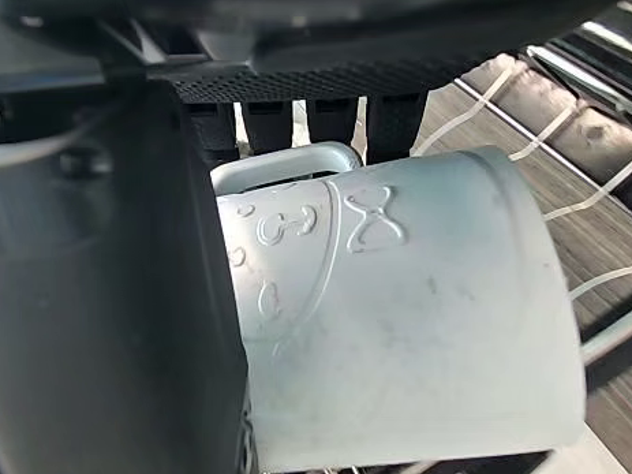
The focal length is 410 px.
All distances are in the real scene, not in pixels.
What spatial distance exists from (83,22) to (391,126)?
0.09m

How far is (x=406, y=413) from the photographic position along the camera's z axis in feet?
0.26

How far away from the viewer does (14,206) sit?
3.8 cm

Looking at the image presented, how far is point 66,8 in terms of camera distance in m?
0.04

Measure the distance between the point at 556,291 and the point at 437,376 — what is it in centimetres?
2.6

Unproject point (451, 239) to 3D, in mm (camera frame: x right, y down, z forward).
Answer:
(25, 0, 79)

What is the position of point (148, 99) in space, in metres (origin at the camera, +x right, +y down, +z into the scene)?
(-0.019, -0.016, 0.046)

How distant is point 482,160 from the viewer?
8.5 centimetres

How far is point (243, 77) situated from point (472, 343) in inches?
2.56

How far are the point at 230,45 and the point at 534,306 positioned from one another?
0.07m

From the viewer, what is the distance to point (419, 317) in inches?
3.05

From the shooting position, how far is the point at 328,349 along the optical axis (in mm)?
78

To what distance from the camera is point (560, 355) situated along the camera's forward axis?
0.249 feet

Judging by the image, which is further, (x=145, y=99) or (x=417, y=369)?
(x=417, y=369)

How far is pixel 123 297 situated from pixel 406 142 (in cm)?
9.5

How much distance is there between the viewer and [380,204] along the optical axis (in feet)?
0.28

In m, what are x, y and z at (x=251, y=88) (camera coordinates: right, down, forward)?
(-0.013, -0.030, 0.080)

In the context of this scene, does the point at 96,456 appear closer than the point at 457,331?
Yes

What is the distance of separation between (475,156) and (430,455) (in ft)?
0.20

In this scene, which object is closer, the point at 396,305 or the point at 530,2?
the point at 530,2

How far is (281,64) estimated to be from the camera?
2.35 inches
